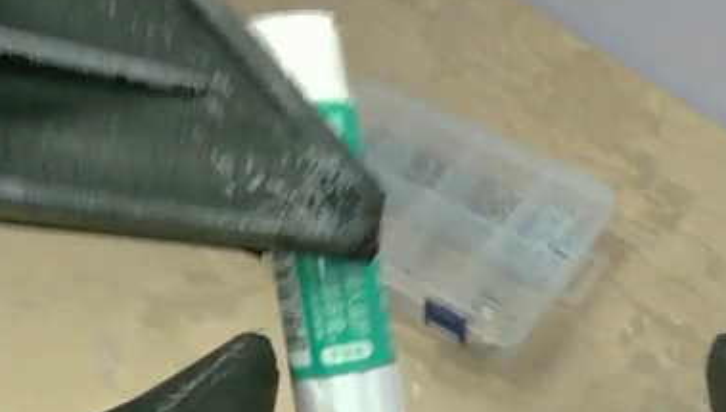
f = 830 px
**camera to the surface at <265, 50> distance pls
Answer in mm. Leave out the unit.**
139

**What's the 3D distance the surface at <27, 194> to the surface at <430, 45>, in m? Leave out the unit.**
0.584

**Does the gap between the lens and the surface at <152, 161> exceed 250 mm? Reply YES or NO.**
NO.

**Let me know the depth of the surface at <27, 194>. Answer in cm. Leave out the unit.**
13.1

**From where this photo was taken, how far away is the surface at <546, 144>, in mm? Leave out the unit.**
604

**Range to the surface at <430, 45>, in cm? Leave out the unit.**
69.1

